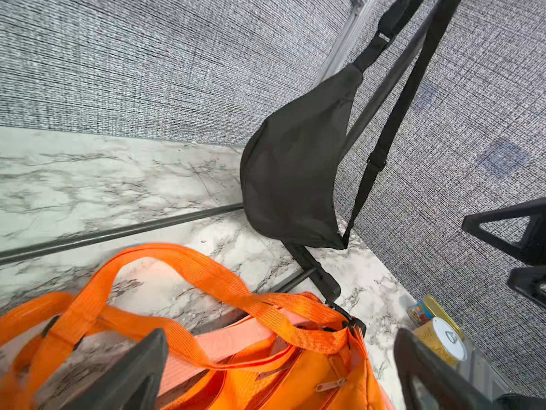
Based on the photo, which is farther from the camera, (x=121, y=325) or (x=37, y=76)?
(x=37, y=76)

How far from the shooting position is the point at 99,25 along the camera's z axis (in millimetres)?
377

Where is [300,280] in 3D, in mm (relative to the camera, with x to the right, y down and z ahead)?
(50, 127, 406)

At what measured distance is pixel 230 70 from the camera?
1.804 feet

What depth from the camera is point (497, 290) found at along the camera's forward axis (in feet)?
1.69

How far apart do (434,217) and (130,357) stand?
0.69 meters

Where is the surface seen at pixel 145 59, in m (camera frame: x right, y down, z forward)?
(-0.240, -0.257, 0.440)

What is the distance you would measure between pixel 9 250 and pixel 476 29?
0.87 m

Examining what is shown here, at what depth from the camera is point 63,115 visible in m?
0.42

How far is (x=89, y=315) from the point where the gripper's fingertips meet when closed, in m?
0.23

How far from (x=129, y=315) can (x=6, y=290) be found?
0.393 ft

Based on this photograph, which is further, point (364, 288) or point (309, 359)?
point (364, 288)

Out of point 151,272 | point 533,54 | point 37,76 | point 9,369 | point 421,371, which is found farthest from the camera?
point 533,54

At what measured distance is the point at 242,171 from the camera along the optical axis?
346 millimetres

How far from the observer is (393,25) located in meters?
0.26

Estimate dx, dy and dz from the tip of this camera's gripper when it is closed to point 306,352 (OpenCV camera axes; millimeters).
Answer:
(43, 126, 198)

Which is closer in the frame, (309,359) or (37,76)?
(309,359)

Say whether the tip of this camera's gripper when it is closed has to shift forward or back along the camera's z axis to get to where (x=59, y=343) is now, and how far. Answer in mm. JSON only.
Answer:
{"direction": "forward", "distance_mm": 107}

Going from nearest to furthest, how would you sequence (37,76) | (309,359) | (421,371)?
1. (421,371)
2. (309,359)
3. (37,76)

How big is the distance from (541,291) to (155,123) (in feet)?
2.04

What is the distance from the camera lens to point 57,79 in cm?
38.7

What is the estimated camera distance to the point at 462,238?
0.55 m

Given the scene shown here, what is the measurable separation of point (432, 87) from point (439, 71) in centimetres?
3.4

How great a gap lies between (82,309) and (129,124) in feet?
1.27

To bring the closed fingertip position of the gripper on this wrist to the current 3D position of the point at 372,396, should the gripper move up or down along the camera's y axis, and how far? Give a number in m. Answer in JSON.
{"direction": "down", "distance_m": 0.129}

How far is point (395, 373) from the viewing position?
1.262 feet

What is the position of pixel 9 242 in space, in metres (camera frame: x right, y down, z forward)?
(-0.294, 0.039, 0.258)
